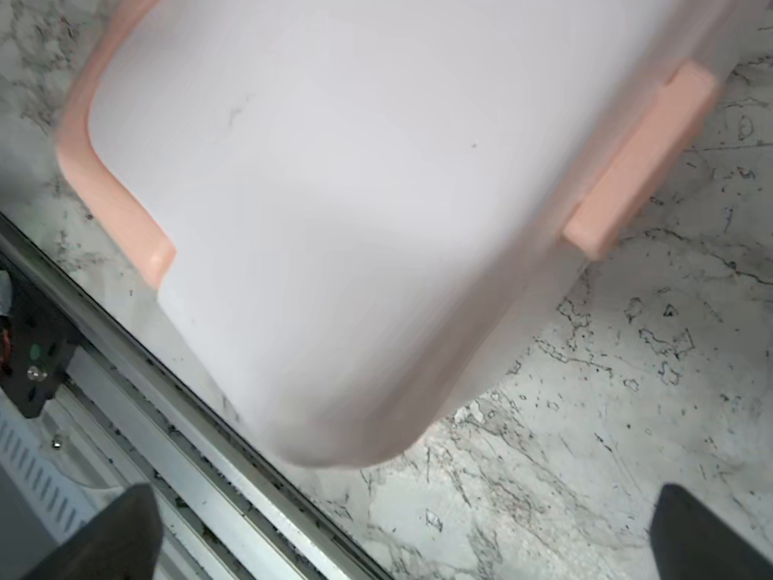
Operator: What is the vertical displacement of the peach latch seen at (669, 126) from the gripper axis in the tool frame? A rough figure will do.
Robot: Nudge it 60mm up.
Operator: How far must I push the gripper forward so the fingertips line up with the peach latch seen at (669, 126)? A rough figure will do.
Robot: The peach latch seen at (669, 126): 39mm.
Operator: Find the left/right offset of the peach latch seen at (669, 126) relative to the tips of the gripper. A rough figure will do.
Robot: I'd say 53mm to the right.
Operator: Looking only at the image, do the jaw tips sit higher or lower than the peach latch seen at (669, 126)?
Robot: The jaw tips are lower in the image.
